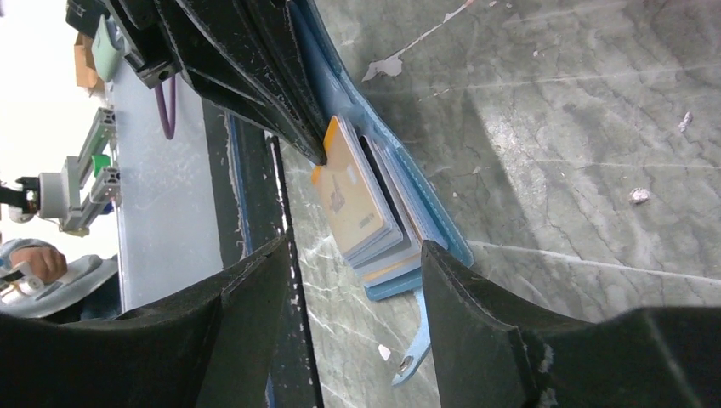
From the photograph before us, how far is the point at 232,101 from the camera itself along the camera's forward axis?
19.8cm

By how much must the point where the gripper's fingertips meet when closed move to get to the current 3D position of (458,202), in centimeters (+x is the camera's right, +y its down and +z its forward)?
(5.3, -1.8, 4.3)

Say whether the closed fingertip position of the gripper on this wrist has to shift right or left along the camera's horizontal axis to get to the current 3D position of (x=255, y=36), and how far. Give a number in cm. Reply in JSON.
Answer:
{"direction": "left", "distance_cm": 4.2}

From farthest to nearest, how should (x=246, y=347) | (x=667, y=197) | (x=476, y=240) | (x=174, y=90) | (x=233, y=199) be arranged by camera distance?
(x=174, y=90), (x=233, y=199), (x=476, y=240), (x=667, y=197), (x=246, y=347)

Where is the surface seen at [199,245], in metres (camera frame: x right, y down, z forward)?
(-0.191, 0.049, 0.419)

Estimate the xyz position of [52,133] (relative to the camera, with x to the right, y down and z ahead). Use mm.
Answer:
(-1846, -406, 2138)

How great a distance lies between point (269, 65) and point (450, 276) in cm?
12.0

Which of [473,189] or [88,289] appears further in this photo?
[88,289]

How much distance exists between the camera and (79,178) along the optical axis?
0.848 m

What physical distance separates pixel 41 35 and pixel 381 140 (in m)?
3.028

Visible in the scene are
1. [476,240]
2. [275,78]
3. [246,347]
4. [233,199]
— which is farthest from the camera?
[233,199]

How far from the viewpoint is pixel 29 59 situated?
2.179 meters

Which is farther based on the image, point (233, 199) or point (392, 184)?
point (233, 199)

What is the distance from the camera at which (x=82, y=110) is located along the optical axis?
2259 millimetres

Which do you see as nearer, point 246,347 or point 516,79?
point 246,347

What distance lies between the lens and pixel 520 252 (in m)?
0.170

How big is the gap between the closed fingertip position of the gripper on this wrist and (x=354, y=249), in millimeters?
39

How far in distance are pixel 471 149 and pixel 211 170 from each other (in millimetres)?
301

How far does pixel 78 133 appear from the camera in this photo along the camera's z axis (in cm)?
220.2

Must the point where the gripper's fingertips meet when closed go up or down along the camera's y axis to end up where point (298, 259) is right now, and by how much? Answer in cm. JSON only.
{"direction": "down", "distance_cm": 2.6}

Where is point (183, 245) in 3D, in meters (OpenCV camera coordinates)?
(-0.227, 0.053, 0.453)

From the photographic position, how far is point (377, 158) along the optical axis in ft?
0.534

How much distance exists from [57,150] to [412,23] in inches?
104.38

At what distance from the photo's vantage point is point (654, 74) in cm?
13.6

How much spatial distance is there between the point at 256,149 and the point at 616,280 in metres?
0.287

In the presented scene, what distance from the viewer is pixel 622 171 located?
14.3 centimetres

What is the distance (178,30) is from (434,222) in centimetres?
13.8
